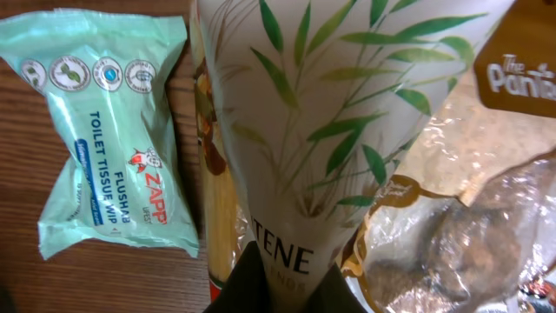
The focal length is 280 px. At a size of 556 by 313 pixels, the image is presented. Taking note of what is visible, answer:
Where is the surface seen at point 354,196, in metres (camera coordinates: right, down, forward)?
(0.017, 0.009, 0.065)

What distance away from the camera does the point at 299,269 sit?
0.066 meters

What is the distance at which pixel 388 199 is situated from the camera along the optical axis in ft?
0.495

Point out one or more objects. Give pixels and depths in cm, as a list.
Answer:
- tissue pack (109,130): 12.6 cm
- snack bag (470,216): 14.4 cm
- tube (330,113): 6.1 cm

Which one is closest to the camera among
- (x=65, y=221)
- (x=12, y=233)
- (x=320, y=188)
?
(x=320, y=188)

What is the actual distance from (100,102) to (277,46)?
0.099m

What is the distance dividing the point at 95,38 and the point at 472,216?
0.196 metres

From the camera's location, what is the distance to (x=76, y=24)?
118mm

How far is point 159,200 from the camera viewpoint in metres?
0.140

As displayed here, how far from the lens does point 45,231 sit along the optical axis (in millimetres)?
145

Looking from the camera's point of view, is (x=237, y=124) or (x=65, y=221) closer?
(x=237, y=124)

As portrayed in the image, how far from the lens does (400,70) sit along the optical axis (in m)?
0.064

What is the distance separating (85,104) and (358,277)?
0.535ft

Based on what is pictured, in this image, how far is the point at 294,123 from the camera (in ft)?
0.204

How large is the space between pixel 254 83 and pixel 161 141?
0.280ft

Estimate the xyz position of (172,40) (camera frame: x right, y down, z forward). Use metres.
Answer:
(-0.049, -0.053, 0.128)

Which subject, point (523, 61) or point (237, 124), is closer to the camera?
point (237, 124)

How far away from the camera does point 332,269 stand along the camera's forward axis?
67 millimetres
